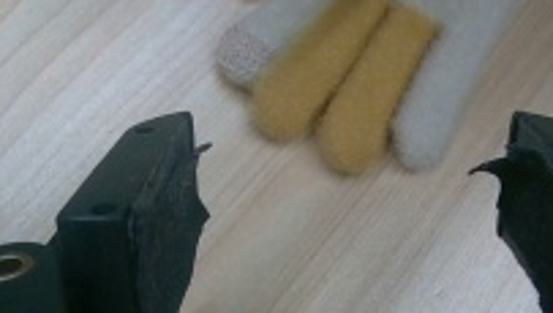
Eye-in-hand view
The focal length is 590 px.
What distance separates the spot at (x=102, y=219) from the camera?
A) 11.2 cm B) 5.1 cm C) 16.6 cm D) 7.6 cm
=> D
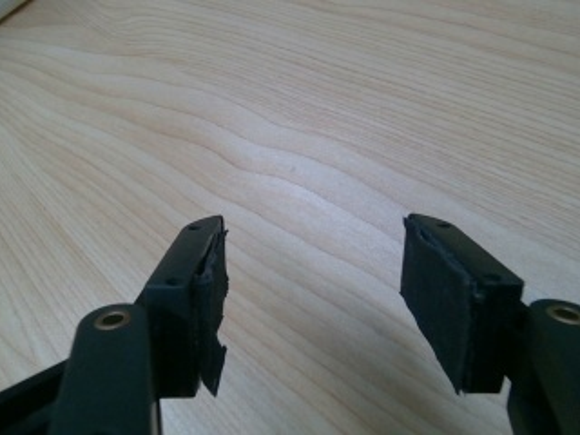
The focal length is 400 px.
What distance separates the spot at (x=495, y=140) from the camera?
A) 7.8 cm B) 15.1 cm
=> B
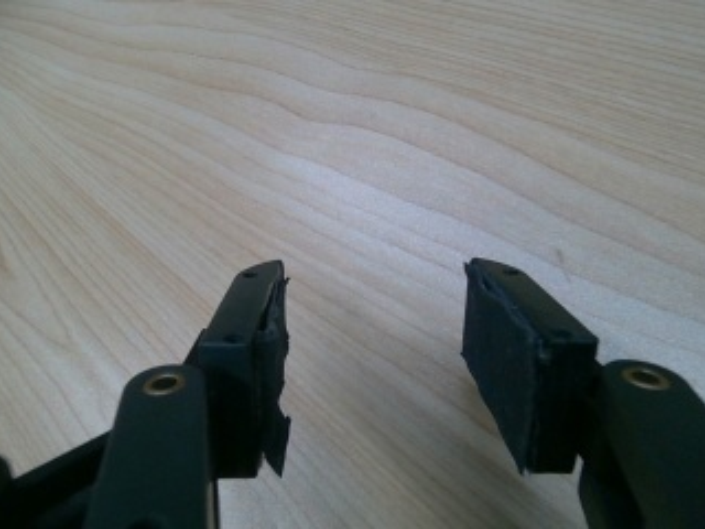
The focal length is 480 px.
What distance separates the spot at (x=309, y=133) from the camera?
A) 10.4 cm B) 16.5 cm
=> B
